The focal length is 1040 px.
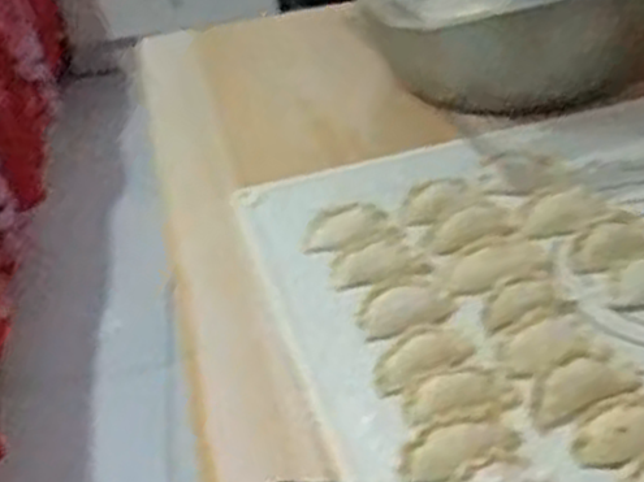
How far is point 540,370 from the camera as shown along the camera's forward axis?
1.731ft

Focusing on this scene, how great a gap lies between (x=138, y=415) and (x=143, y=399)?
19mm

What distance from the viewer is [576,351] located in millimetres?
530

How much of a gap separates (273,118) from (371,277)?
10.08 inches

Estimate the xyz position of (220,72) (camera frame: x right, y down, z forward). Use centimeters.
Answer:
(-8.2, -13.7, 83.7)

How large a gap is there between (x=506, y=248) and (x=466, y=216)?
0.110ft

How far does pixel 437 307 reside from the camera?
22.71 inches

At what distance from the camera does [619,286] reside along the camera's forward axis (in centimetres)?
58.8

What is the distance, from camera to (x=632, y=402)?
499 millimetres

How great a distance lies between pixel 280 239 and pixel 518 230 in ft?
0.497

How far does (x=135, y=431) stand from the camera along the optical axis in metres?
1.208

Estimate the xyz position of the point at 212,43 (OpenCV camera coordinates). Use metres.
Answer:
(-0.089, -0.161, 0.845)

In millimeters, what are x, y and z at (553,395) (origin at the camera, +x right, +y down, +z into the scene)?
(115, 77, 513)

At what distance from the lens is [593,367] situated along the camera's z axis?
52.7cm

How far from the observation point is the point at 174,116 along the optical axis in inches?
31.61

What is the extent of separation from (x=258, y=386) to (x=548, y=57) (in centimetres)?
45.6

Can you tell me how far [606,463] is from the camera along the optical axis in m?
0.483

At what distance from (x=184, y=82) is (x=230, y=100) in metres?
0.041
